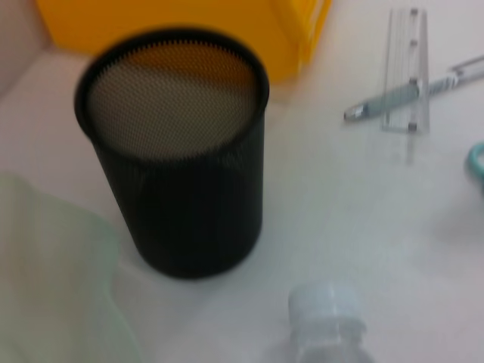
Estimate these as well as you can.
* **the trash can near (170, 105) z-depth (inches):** 9.5
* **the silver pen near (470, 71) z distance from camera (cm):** 33.8
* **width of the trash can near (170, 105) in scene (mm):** 73
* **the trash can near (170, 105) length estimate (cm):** 12.6
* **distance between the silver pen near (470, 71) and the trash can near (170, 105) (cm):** 23.0
